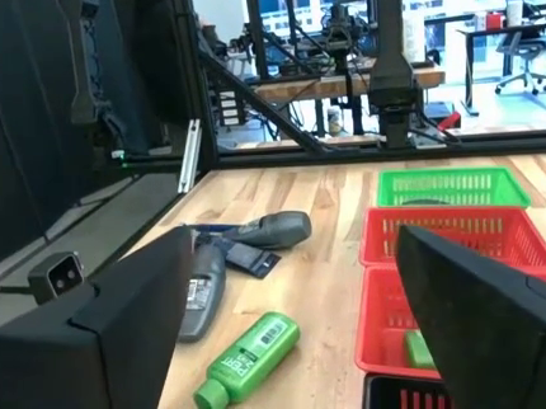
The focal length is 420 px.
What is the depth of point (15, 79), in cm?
263.0
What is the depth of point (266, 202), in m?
0.652
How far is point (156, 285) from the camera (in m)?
0.080
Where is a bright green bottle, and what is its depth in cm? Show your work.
Pixel: (243, 366)
Edge pixels: (230, 348), (262, 381)
Span in pixels = √((262 − 230)² + (381 − 348)²) = 46 px
True span ≈ 3.4 cm
Depth = focal length × true span / span in pixels = 420 × 3.4 / 46 = 31.0 cm
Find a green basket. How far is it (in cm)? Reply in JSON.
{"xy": [448, 186], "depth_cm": 52.8}
